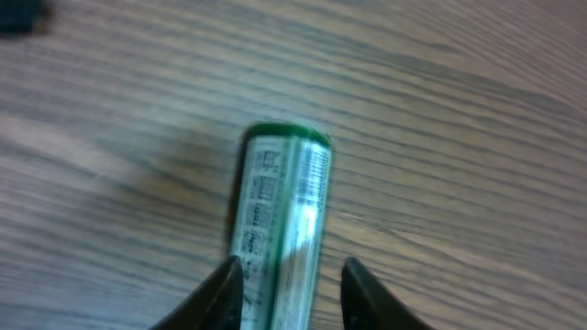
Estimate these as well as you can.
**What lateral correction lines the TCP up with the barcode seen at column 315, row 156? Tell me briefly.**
1.0 cm right, more or less.

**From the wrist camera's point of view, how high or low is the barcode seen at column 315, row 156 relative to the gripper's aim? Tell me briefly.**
Move 2.3 cm up.

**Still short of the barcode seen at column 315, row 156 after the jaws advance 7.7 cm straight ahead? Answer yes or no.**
No.

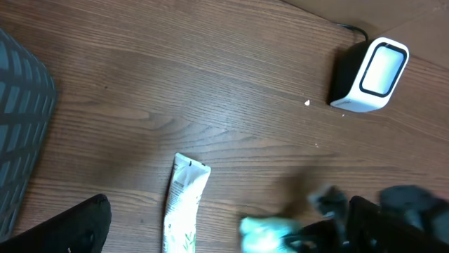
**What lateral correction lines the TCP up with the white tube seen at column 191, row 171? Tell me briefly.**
5.1 cm left, more or less.

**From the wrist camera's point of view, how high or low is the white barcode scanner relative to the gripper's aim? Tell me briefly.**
Move 0.2 cm up.

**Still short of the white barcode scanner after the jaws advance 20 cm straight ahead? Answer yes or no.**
Yes.

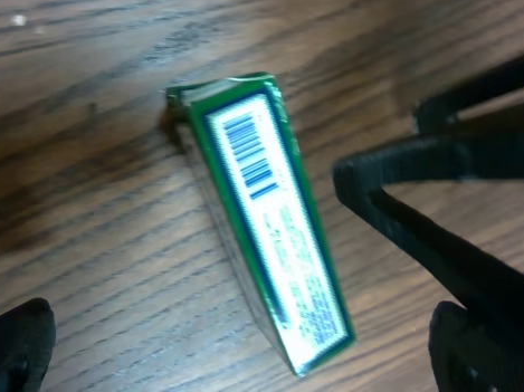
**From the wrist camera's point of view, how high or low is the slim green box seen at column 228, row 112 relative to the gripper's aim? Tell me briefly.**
Move 4.9 cm up.

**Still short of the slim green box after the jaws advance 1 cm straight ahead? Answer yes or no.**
Yes.

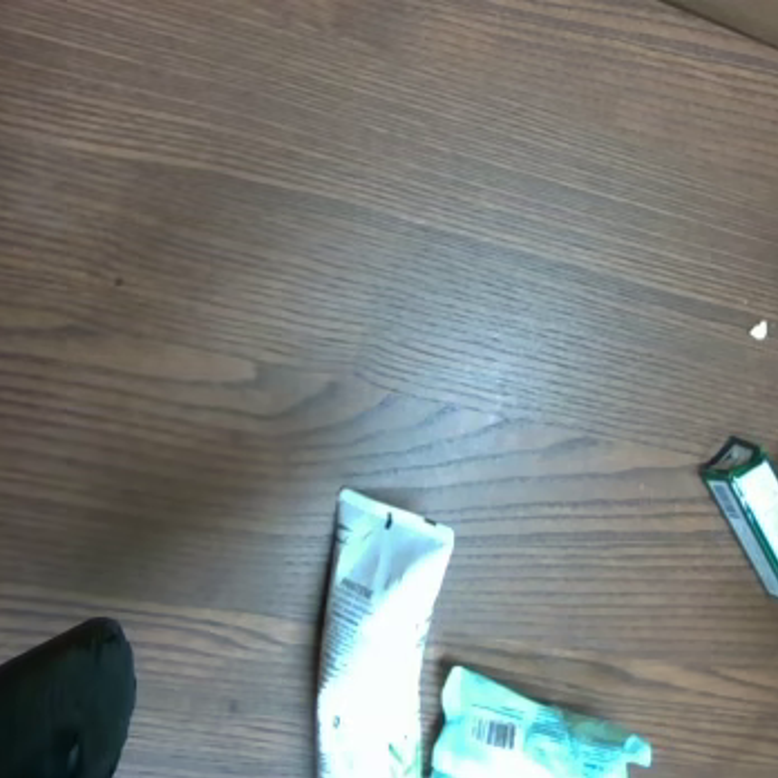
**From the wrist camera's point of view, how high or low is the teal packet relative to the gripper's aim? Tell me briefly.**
Move 23.9 cm down.

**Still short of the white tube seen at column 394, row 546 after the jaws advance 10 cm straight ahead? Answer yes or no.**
Yes.

